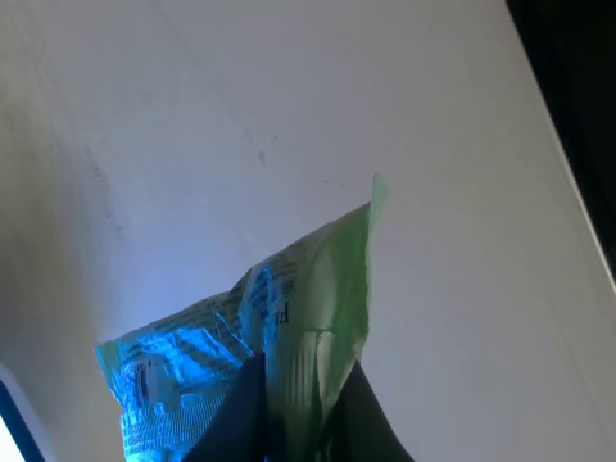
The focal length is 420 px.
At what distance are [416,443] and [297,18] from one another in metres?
0.223

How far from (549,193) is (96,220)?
0.231m

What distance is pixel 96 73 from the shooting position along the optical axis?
0.211 m

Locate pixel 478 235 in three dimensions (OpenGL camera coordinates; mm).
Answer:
(85, -2, -212)

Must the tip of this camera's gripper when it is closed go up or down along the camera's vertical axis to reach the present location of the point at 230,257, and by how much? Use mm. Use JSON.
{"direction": "up", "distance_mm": 21}

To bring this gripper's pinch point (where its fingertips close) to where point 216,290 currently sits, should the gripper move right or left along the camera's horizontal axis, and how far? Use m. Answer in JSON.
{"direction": "left", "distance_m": 0.044}

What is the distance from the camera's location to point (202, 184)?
8.43 inches

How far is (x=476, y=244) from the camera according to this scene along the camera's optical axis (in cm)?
21.2

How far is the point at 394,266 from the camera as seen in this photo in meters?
0.211

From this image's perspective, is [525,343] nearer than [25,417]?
No

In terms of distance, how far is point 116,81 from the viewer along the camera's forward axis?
21.2 centimetres

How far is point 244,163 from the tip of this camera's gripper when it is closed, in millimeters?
141

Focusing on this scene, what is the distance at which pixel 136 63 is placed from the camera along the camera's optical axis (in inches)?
8.33

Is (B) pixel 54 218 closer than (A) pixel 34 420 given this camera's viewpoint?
No

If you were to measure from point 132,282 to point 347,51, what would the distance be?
16.1 cm

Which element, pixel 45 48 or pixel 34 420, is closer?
pixel 34 420

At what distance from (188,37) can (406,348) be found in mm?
194

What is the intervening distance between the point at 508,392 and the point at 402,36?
187 millimetres

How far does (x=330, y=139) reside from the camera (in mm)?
211

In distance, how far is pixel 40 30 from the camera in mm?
210

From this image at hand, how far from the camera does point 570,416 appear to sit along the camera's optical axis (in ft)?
0.704

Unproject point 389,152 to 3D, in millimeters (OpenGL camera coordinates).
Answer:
(41, 39, -209)

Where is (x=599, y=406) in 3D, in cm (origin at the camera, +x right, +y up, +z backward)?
(14.7, -8.8, -21.3)

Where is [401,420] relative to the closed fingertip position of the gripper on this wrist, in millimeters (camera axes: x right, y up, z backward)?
(51, -63, -120)

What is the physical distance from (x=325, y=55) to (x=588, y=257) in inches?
6.52
